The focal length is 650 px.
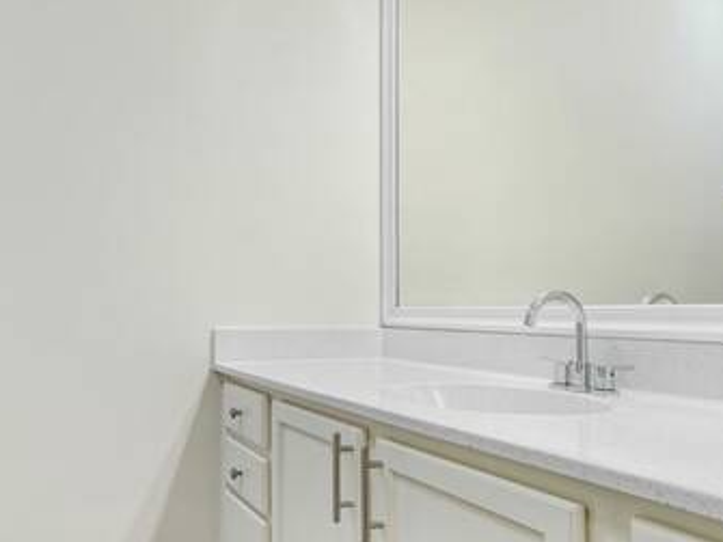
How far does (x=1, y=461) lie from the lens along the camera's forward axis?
59.7 inches

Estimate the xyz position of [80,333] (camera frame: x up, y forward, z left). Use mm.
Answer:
(-165, 1636, 742)

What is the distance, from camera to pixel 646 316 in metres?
1.37

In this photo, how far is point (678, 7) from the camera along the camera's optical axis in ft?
4.65

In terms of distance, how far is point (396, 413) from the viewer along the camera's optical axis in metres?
0.98

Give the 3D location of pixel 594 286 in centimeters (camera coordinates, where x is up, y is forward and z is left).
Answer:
(-4, 155, -52)

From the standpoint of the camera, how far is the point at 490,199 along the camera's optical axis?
6.21ft

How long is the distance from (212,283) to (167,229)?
0.20 m

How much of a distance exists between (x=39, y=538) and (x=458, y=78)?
1729mm

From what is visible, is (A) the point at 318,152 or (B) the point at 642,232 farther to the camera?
(A) the point at 318,152

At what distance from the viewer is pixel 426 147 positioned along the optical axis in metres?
2.07

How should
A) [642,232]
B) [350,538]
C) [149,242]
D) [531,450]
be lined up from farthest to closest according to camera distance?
[149,242] → [642,232] → [350,538] → [531,450]

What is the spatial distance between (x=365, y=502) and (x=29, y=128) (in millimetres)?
1256

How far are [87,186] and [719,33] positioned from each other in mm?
1423

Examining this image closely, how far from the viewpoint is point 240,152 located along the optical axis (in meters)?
1.89

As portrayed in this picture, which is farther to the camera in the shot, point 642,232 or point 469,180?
point 469,180

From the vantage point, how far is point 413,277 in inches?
80.8

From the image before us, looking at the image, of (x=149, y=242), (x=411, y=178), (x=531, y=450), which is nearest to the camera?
(x=531, y=450)

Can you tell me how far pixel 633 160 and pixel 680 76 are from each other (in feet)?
0.59

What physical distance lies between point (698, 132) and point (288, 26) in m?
1.17

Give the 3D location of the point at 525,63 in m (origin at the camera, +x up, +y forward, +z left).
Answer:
(0.53, 1.84, -0.42)

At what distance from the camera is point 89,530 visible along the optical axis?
161 centimetres

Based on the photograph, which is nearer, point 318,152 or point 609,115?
point 609,115
